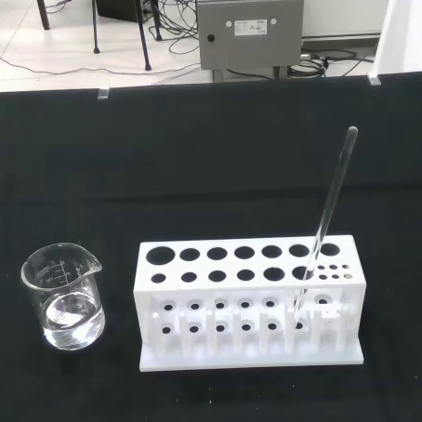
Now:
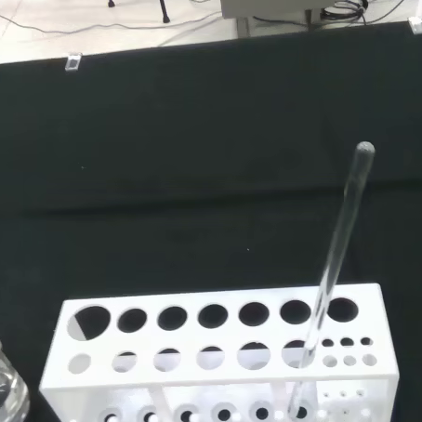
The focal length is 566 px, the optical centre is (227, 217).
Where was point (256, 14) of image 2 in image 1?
[230, 67]
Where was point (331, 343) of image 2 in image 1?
[323, 267]
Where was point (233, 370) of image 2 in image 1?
[261, 281]
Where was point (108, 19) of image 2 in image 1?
[93, 63]
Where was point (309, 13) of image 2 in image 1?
[278, 69]
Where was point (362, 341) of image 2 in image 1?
[343, 266]
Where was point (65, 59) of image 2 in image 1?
[97, 90]
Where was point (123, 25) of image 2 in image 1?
[108, 70]
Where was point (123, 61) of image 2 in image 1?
[145, 94]
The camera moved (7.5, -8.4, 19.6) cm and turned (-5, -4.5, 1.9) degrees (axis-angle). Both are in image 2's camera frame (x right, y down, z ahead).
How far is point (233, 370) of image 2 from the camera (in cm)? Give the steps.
In image 1: (261, 281)
Lens distortion: small
With the camera's turn undone = (261, 281) rotated by (5, 4.5, -1.9) degrees = (307, 230)
Disparity in y = 230 − 370 = -140 px
Pixels from centre = 230 − 217 = 13 px
Depth = (focal length × move down − pixels from centre × move ahead) ÷ disparity = (566 × (-8.4) − 13 × 19.6) ÷ (-140) = (-4754.4 − 254.8) ÷ (-140) = -5009.2 ÷ (-140) = 35.8 cm
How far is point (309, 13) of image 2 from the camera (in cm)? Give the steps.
In image 1: (278, 69)
Lens distortion: small
With the camera's turn undone = (278, 69) rotated by (5, 4.5, -1.9) degrees = (319, 11)
Disparity in x = 319 − 309 = 10 px
Pixels from centre = 319 − 227 = 92 px
Depth = (focal length × move right − pixels from centre × move ahead) ÷ disparity = (566 × 7.5 − 92 × 19.6) ÷ 10 = (4245 − 1803.2) ÷ 10 = 2441.8 ÷ 10 = 244.2 cm
